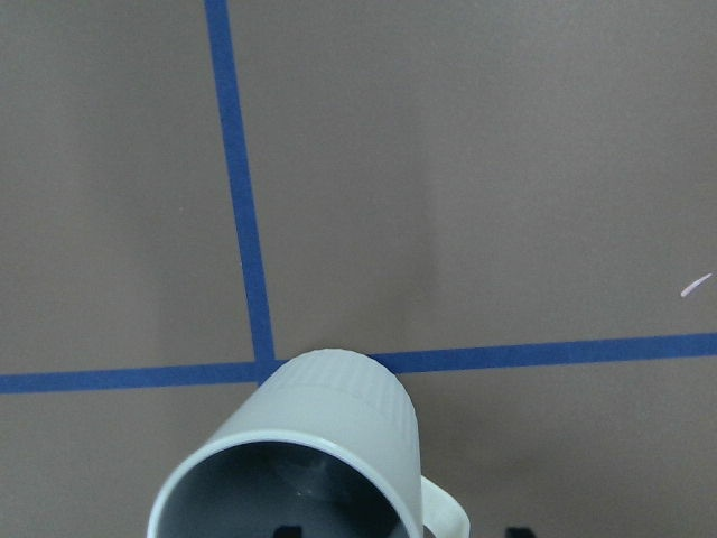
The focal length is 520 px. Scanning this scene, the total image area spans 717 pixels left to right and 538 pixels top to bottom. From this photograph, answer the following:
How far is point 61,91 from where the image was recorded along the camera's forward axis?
235 millimetres

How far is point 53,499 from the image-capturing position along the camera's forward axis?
262 millimetres

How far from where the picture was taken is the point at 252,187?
0.23 m

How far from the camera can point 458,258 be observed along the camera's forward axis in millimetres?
225

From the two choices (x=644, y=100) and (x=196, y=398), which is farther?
(x=196, y=398)

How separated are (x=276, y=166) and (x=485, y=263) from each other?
0.10 metres

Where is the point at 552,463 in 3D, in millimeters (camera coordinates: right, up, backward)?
(86, -88, -231)

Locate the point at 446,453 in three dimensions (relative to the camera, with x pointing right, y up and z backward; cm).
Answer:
(3.9, -8.5, -23.6)

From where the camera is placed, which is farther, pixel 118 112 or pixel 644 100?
pixel 118 112

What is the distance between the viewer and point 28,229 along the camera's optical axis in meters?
0.24

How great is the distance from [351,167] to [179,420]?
14.5cm

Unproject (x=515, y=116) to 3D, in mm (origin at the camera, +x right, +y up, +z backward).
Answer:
(65, 63, -215)

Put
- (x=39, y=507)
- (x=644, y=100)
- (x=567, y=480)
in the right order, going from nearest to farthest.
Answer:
1. (x=644, y=100)
2. (x=567, y=480)
3. (x=39, y=507)

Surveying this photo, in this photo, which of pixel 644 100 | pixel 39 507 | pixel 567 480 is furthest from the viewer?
pixel 39 507

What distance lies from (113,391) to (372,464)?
0.535ft

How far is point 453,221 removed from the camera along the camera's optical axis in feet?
0.73

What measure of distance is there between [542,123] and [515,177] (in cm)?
2.4

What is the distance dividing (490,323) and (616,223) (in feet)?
0.22

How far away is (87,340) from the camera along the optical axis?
249mm

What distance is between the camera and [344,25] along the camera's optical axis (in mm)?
218

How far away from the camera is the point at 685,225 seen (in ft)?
0.70

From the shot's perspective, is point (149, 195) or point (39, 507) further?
point (39, 507)

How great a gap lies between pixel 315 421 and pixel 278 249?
0.10 meters
